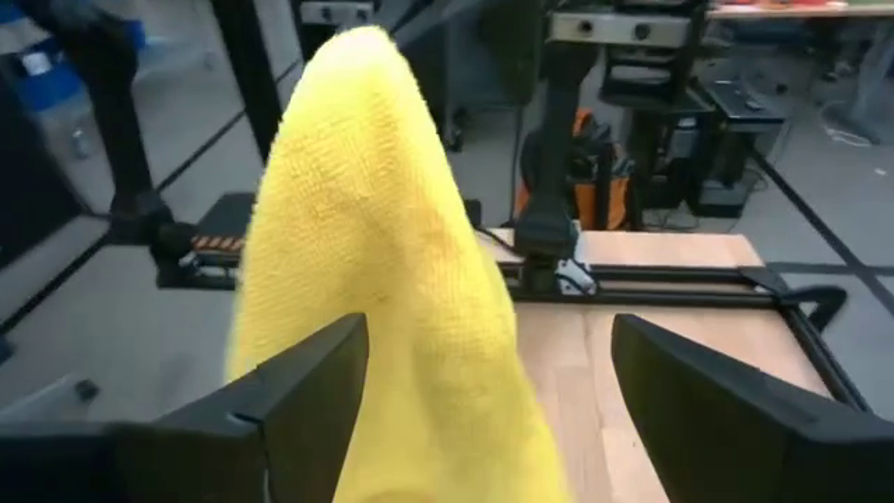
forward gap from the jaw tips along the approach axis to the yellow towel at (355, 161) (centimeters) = 2.4
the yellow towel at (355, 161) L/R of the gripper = left
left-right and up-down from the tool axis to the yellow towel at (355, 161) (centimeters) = left: 3.5, up: 3.7
